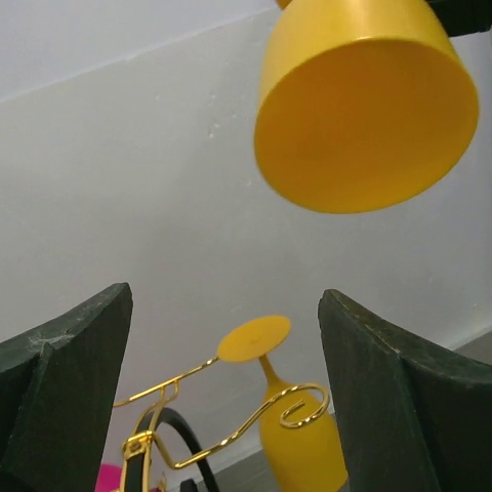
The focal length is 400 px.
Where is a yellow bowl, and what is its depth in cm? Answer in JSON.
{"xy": [368, 105], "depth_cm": 14.1}
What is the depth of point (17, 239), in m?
0.503
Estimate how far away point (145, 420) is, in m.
0.292
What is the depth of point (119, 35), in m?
0.485
